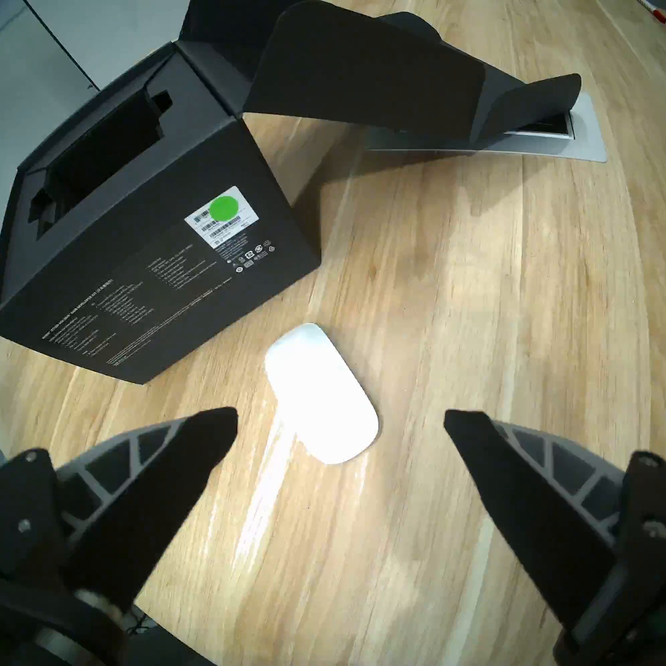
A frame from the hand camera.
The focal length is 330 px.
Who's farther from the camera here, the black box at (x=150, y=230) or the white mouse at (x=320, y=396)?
white mouse

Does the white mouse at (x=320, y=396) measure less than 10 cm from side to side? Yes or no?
yes

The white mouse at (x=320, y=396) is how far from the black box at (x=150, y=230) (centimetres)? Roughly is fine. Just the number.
16

